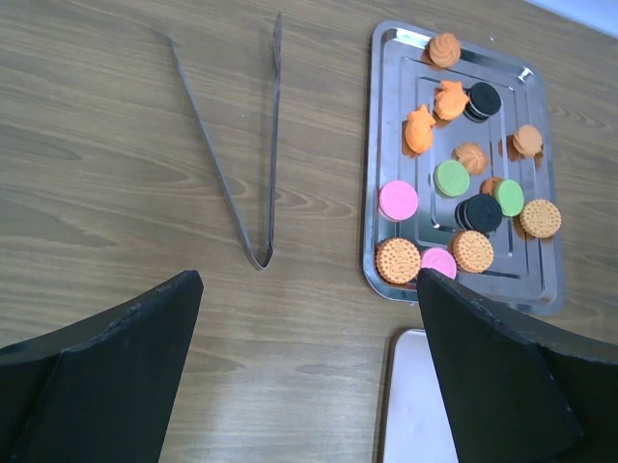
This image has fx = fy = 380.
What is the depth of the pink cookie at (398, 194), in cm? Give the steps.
True size ≈ 4.6 cm
Opposite edges: (398, 180), (398, 221)
Size in the image = 221 - 180 = 41 px
Distance from the camera = focal length * true size / size in the image = 380 * 4.6 / 41 = 42.6 cm
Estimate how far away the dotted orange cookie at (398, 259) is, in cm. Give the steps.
True size ≈ 4.8 cm
Opposite edges: (398, 237), (398, 284)
Size in the image = 284 - 237 = 47 px
Distance from the camera = focal length * true size / size in the image = 380 * 4.8 / 47 = 38.8 cm
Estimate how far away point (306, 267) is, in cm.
37.6
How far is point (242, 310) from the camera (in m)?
0.351
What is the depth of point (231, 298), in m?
0.350
